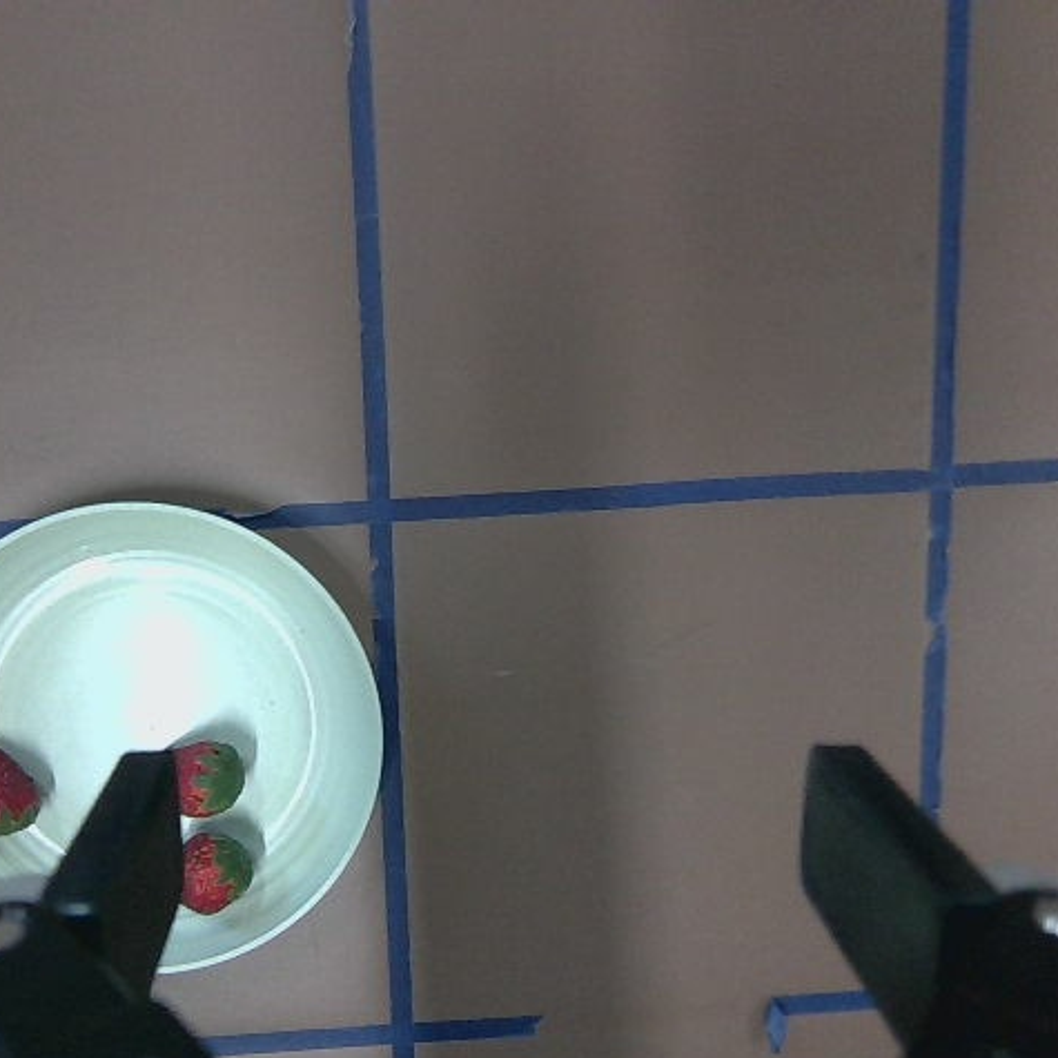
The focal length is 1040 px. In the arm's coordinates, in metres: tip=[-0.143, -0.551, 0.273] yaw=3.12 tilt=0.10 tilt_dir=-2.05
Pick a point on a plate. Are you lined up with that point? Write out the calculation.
Plate: at (112, 629)
Spot straight below the gripper: (426, 547)
Error right in the picture ≈ -0.132 m
Error up in the picture ≈ -0.031 m
Picture right, in the arm's axes = (cos(yaw), sin(yaw)) = (cos(3.12), sin(3.12)) = (-1.000, 0.022)
Picture up, in the arm's axes = (-sin(yaw), cos(yaw)) = (-0.022, -1.000)
Move = error right × picture right + error up × picture up = -0.132 × (-1.000, 0.022) + (-0.031) × (-0.022, -1.000) = (0.133, 0.028) m
Target = tip + move = (-0.143, -0.551) + (0.133, 0.028) = (-0.010, -0.523) m
Distance to move = √(0.133² + 0.028²) = 0.136 m
Lined up (within 0.02 m)? 0.136 ≥ 0.02, so no
